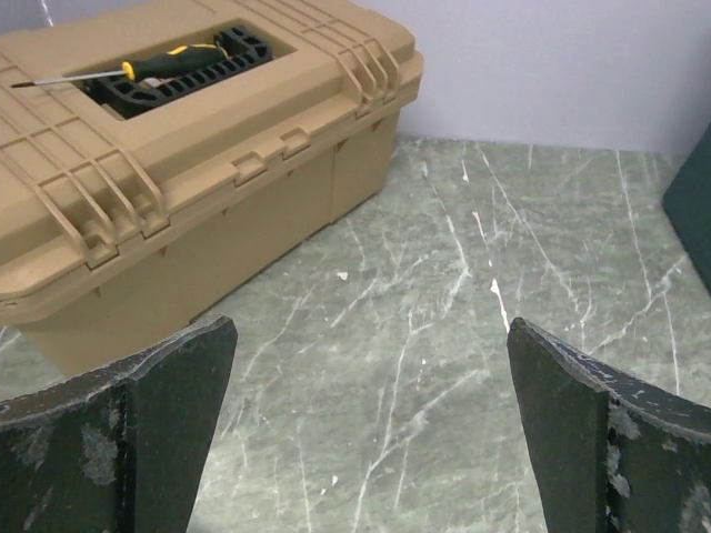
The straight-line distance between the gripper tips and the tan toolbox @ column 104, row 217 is 23.0 cm.
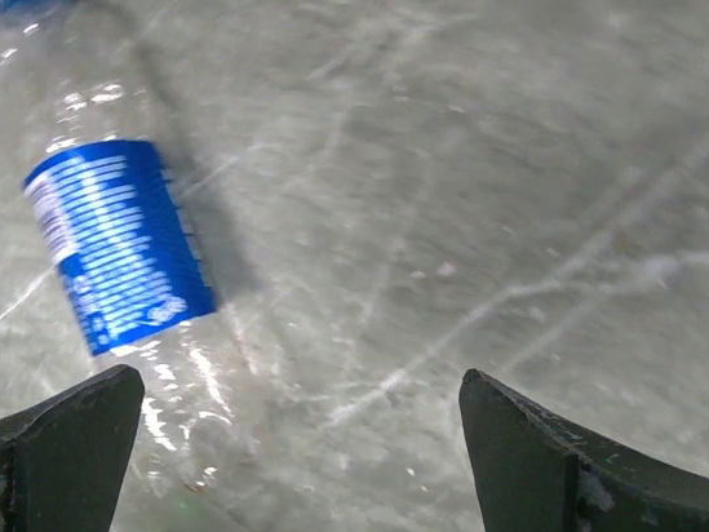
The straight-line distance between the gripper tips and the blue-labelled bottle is 19.2 cm.
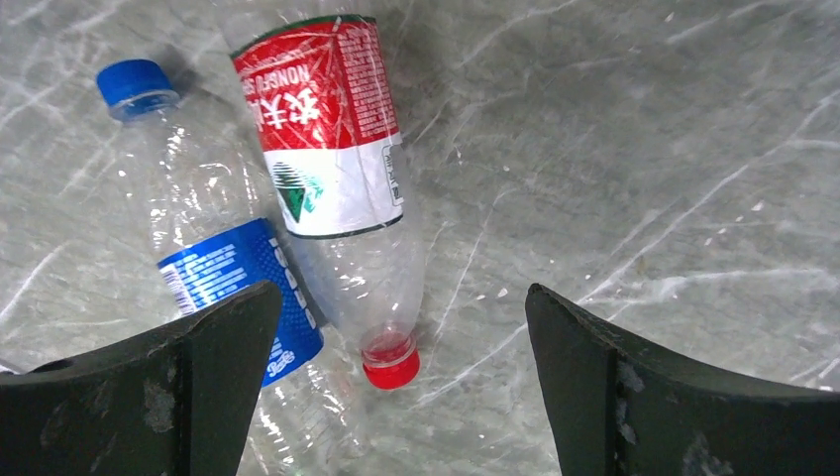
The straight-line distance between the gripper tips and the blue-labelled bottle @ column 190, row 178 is 16.0 cm.
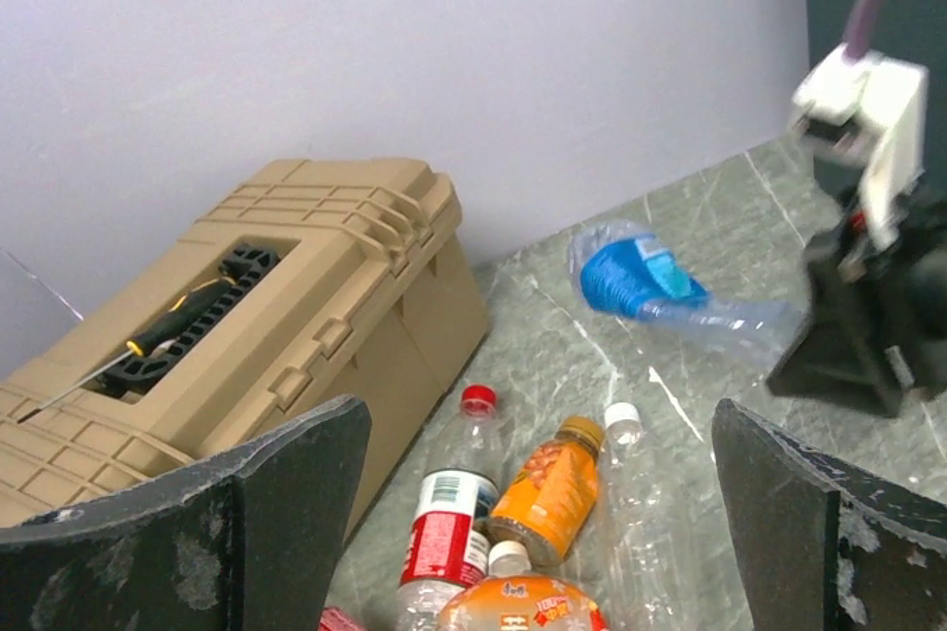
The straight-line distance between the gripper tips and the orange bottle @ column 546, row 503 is 30.7 cm.
